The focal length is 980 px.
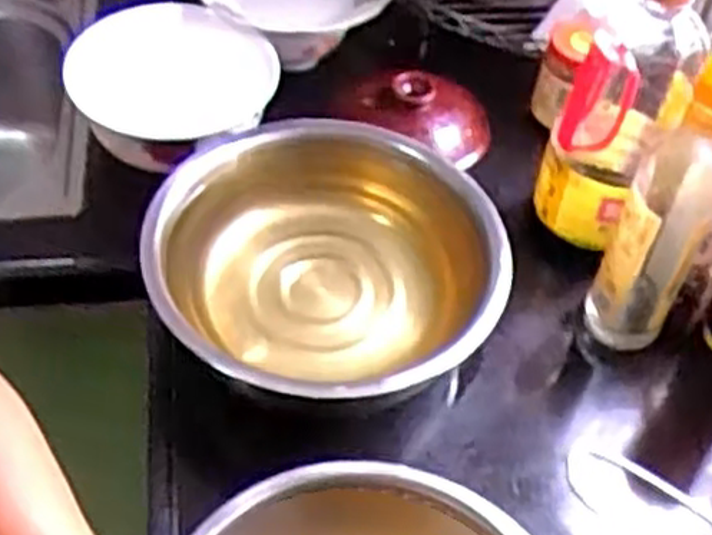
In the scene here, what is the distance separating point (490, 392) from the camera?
2.529ft

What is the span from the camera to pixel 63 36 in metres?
1.091

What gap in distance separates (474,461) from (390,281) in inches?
6.08

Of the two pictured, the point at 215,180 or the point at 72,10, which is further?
the point at 72,10

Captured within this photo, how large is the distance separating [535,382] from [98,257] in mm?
376

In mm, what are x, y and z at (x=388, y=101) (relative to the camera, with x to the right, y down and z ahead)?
(32, -160, 938)

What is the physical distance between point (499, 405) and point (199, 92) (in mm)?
372

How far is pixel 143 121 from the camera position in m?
0.812

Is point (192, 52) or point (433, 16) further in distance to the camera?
point (433, 16)

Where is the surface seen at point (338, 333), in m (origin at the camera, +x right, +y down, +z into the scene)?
(-0.013, 0.049, 0.736)

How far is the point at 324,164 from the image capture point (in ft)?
2.696

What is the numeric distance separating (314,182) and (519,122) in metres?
0.313

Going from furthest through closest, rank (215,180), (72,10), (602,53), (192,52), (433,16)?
(72,10) → (433,16) → (192,52) → (215,180) → (602,53)

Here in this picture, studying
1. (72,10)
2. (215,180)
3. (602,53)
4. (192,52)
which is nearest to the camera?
(602,53)

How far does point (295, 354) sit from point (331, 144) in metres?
0.204

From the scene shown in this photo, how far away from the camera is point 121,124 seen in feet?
2.657

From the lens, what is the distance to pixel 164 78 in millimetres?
874

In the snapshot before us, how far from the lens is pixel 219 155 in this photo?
80.0 cm

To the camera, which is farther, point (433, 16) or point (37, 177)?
point (37, 177)

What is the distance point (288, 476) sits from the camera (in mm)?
612

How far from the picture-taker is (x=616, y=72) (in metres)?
0.734

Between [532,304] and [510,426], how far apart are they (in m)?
0.154

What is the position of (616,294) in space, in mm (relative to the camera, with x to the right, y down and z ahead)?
(197, 20, 746)
